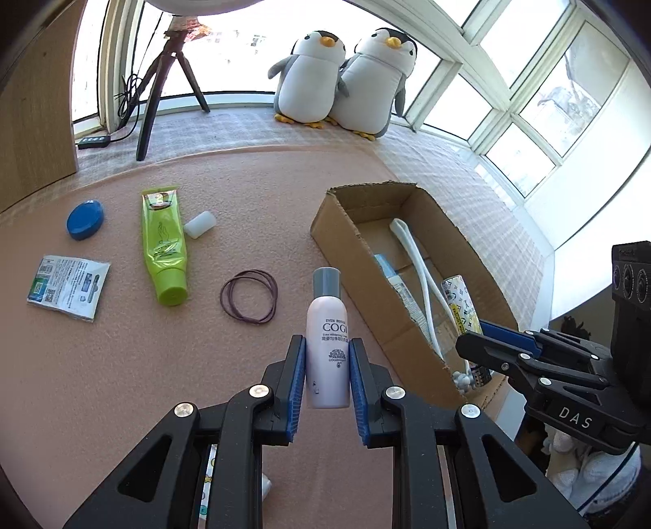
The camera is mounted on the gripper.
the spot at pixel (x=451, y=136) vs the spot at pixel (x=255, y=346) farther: spot at pixel (x=451, y=136)
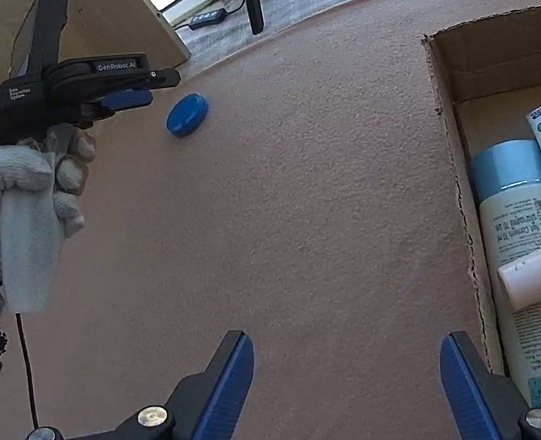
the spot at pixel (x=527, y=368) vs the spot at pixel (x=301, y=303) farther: spot at pixel (x=301, y=303)
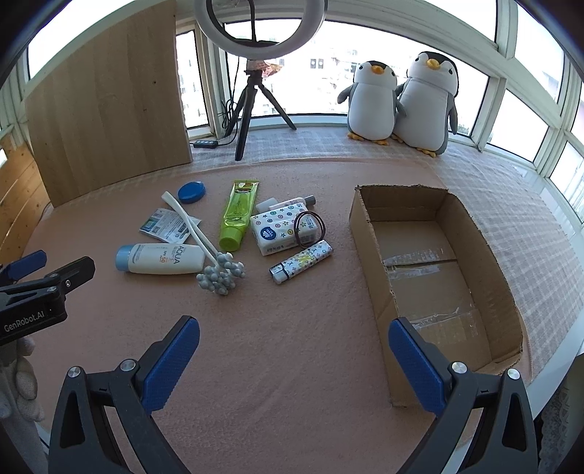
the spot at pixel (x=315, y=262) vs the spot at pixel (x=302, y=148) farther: spot at pixel (x=302, y=148)
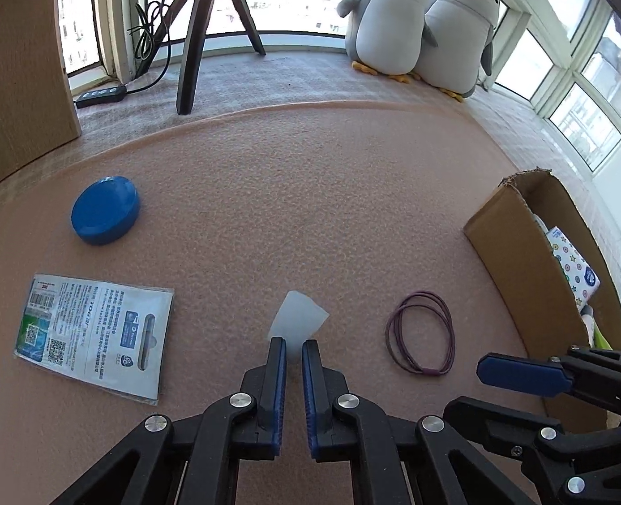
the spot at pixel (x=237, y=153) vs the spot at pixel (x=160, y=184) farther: spot at pixel (x=237, y=153)
